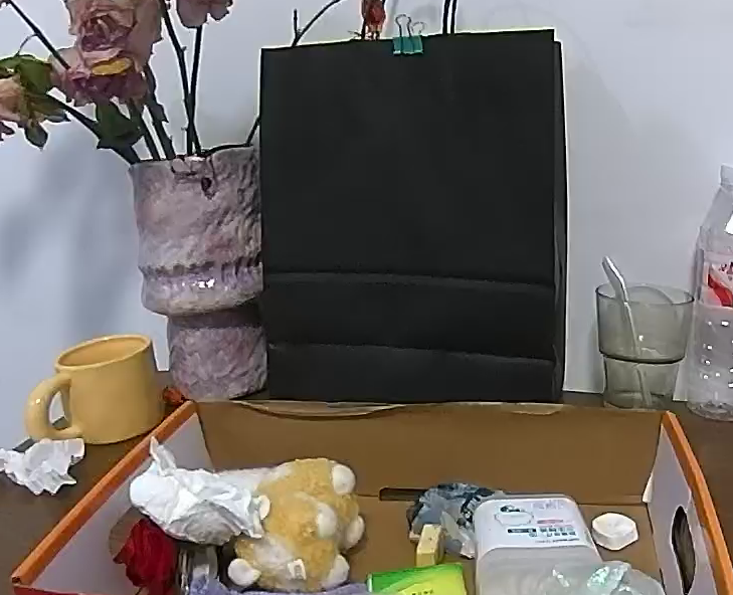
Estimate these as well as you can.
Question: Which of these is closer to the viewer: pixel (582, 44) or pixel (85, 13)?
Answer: Pixel (85, 13).

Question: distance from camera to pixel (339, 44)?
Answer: ~622 millimeters.

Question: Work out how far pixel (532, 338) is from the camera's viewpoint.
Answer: ~597 millimeters.

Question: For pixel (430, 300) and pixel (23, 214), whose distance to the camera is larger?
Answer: Pixel (23, 214).

